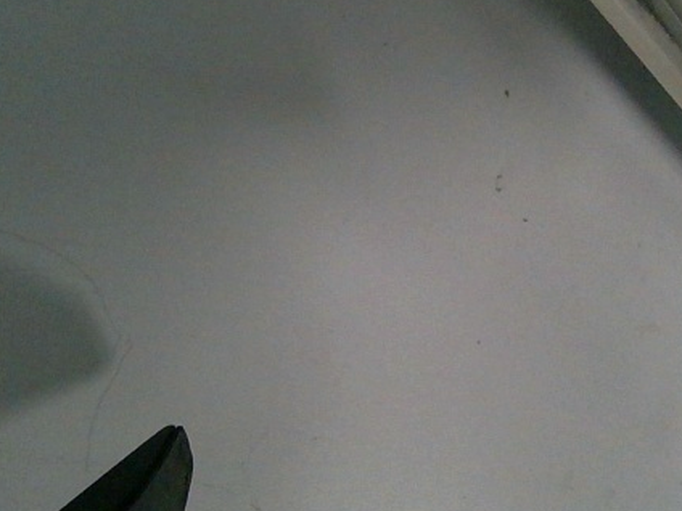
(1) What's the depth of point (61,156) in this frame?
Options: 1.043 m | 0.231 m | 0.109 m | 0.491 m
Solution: 0.109 m
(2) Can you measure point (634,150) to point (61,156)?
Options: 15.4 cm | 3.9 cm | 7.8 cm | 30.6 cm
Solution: 15.4 cm
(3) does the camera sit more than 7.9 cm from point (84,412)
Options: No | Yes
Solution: Yes
